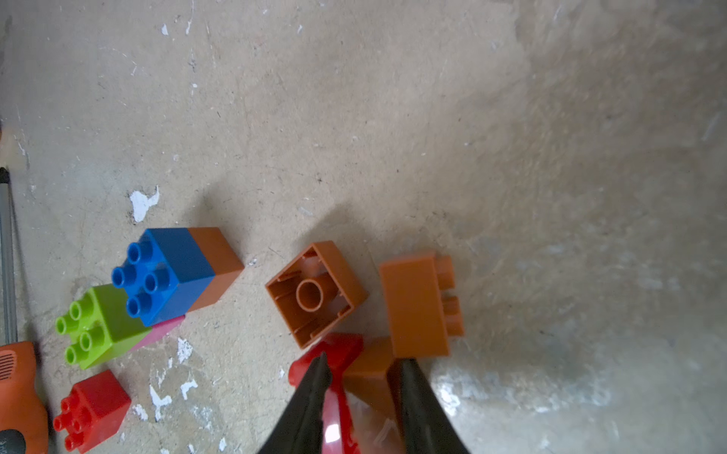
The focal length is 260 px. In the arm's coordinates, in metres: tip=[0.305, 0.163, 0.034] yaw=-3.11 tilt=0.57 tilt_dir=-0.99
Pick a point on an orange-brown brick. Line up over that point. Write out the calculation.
Orange-brown brick: pixel (369, 373)
Where the gripper would land: (363, 371)
Error right in the image ≈ 0.003 m
Error up in the image ≈ 0.001 m
Image right, in the arm's axes = (cos(yaw), sin(yaw)) = (cos(-3.11), sin(-3.11)) = (-1.000, -0.032)
Image up, in the arm's axes = (-sin(yaw), cos(yaw)) = (0.032, -1.000)
Move = error right × image right + error up × image up = 0.003 × (-1.000, -0.032) + 0.001 × (0.032, -1.000) = (-0.003, -0.001) m
Target = tip + move = (0.305, 0.163) + (-0.003, -0.001) = (0.302, 0.162) m
Length of the move = √((-0.003)² + (-0.001)²) = 0.003 m
Lined up before the move (within 0.02 m)? 0.003 < 0.02, so yes
